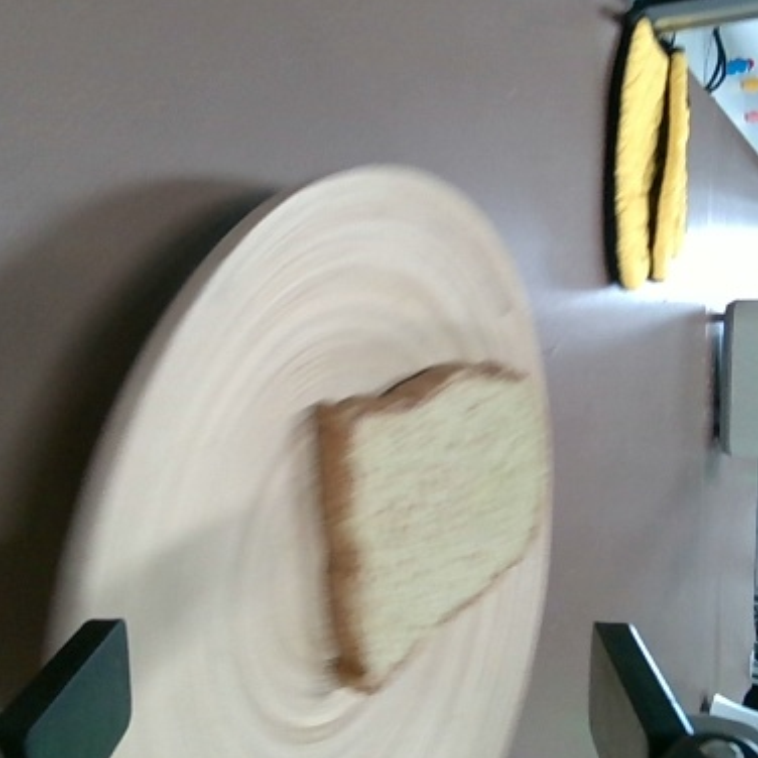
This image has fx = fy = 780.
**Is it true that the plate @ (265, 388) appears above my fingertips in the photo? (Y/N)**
Y.

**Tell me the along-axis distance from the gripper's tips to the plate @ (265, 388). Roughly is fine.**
10 cm forward.

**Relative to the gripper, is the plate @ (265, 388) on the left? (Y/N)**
Y.

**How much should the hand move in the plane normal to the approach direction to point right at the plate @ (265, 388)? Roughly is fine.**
4 cm left, 5 cm up.

